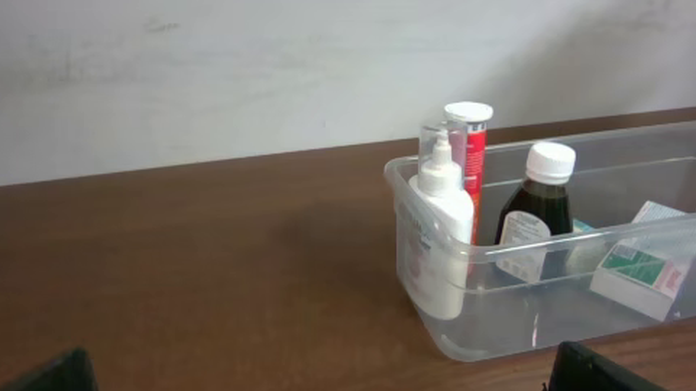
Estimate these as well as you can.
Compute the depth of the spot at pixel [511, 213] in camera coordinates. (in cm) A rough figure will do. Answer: 35 cm
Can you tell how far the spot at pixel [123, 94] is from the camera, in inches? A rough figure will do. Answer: 22 in
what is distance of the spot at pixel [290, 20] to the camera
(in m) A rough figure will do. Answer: 0.56 m
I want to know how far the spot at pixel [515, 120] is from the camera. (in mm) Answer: 709 mm
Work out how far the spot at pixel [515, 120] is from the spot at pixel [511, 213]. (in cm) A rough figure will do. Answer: 40 cm
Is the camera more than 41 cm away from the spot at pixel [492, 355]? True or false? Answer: false
